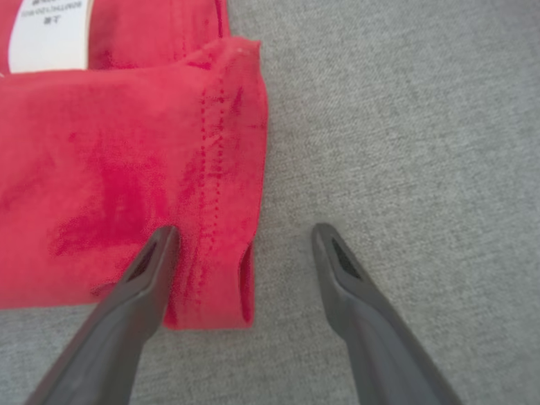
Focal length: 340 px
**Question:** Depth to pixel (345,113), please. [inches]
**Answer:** From the viewpoint of this photo, pixel (345,113) is 4.3 in away.

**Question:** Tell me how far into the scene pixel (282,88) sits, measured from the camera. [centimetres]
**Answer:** Pixel (282,88) has a depth from the camera of 11.5 cm.

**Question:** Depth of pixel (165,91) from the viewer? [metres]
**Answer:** Along the camera's viewing axis, pixel (165,91) is 0.100 m out.

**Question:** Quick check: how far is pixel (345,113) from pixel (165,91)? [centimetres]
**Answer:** Taking depth into account, pixel (345,113) and pixel (165,91) are 5.5 cm apart.

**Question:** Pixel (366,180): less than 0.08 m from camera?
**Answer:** No

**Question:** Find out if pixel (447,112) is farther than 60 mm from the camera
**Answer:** Yes

